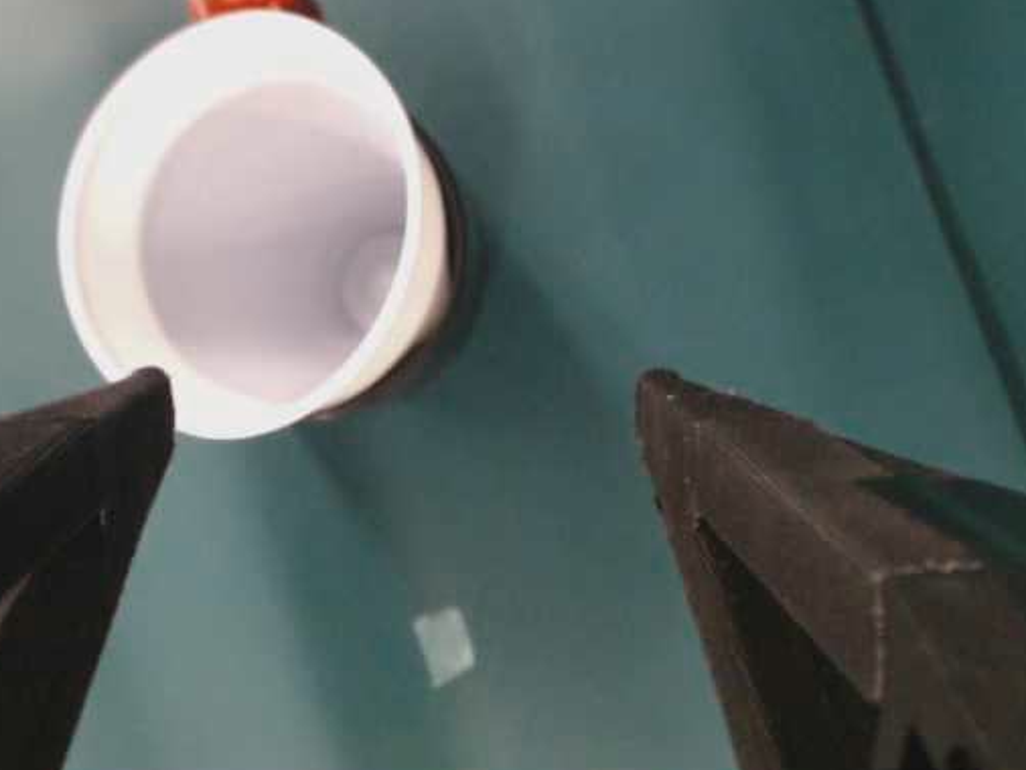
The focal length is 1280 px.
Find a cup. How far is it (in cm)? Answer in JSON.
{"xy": [250, 223], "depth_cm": 29.4}
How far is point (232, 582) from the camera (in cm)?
33.5
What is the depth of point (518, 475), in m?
0.33
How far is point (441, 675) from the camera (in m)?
0.33
